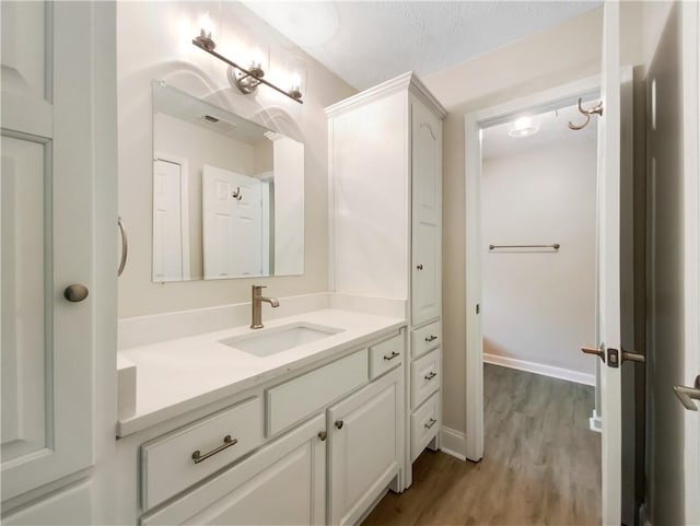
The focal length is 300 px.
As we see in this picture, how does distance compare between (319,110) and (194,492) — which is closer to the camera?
(194,492)

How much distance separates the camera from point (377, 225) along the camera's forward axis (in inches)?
66.0

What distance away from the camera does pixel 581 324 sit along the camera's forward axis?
293 cm

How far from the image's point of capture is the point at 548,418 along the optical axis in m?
2.27

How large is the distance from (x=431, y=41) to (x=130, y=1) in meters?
1.42

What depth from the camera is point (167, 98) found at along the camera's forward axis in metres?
1.19

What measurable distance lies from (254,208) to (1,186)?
107cm

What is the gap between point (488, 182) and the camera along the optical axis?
347cm

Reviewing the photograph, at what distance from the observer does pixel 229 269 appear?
1.41 metres

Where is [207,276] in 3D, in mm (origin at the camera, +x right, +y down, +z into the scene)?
(-631, 58, 1327)

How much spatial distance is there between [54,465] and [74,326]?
23 cm

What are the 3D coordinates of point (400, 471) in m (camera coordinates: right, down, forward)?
(0.26, 1.06, 1.52)

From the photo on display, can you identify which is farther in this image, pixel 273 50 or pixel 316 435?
pixel 273 50

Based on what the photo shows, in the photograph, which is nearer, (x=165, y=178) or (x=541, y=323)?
(x=165, y=178)

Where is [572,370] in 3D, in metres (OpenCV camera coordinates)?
(2.21, 1.06, 2.98)

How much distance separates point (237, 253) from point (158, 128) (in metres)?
0.59

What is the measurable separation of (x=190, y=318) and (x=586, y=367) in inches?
137

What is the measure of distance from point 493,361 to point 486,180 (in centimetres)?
210

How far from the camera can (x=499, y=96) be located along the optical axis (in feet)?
5.73

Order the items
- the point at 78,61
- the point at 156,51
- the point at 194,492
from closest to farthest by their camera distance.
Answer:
1. the point at 78,61
2. the point at 194,492
3. the point at 156,51

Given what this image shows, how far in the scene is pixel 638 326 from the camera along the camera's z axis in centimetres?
133

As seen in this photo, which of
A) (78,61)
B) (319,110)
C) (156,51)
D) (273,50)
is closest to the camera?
(78,61)

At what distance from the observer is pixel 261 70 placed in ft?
4.55
